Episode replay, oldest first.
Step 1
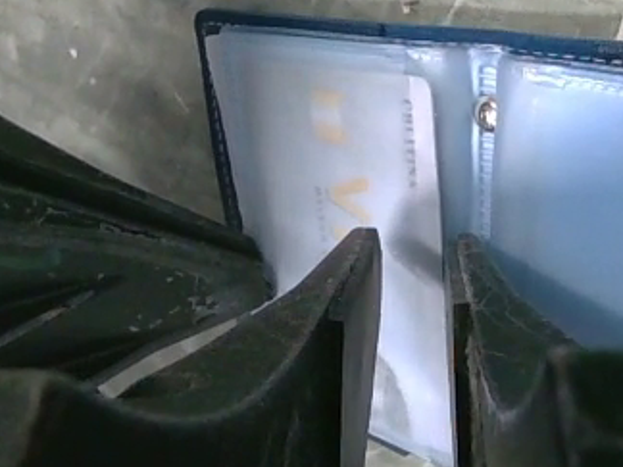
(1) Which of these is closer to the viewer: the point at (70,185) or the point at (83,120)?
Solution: point at (70,185)
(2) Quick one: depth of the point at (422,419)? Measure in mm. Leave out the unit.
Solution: 177
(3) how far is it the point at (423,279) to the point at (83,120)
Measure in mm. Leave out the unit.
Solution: 132
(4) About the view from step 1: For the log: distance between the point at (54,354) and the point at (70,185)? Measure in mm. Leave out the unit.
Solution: 35
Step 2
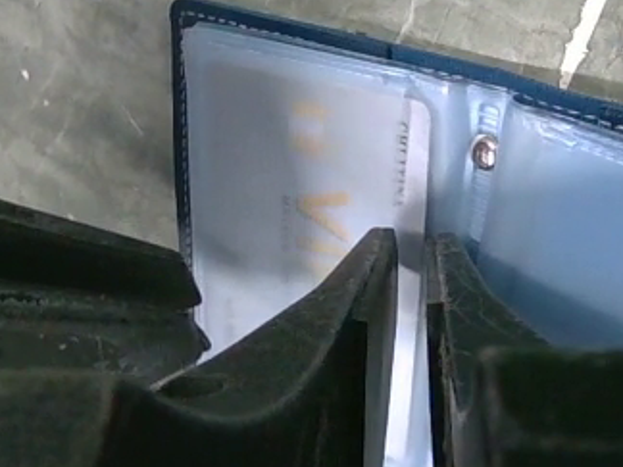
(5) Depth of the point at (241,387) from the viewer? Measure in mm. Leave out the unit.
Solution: 79
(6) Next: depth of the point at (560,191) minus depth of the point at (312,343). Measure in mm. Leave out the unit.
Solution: 34
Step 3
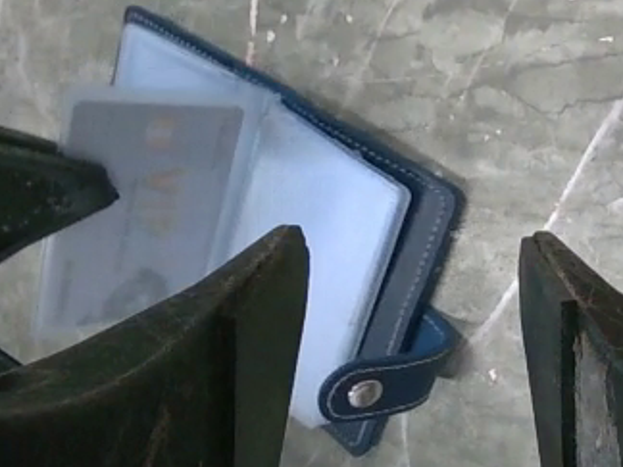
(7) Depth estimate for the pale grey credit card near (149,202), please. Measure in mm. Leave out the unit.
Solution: 257
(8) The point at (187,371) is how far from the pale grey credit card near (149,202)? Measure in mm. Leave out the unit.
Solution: 175
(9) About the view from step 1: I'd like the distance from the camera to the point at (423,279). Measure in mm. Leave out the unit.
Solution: 160
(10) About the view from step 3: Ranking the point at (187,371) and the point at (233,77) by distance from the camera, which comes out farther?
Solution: point at (233,77)
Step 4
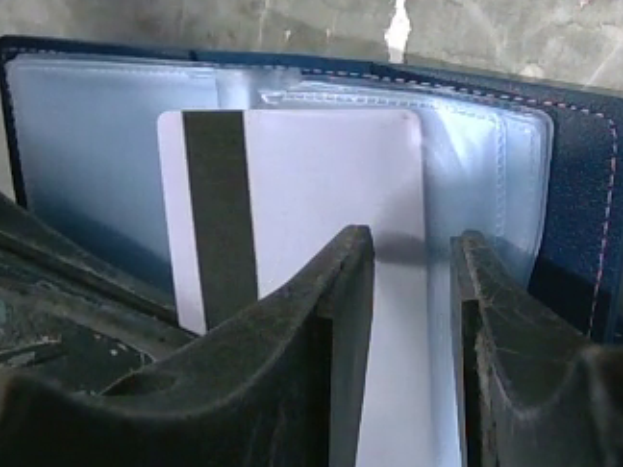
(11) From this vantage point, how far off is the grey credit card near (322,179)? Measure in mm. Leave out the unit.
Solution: 157
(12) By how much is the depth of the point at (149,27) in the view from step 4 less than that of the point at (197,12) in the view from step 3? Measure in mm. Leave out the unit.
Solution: 66
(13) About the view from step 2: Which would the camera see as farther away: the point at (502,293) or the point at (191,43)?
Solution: point at (191,43)
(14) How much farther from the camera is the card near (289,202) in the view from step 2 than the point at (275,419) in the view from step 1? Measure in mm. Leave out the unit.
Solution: 104
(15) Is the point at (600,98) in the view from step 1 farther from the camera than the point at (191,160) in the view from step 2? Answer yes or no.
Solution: No
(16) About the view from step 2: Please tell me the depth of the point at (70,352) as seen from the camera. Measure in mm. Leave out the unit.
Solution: 146
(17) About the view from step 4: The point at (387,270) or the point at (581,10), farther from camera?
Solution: point at (387,270)
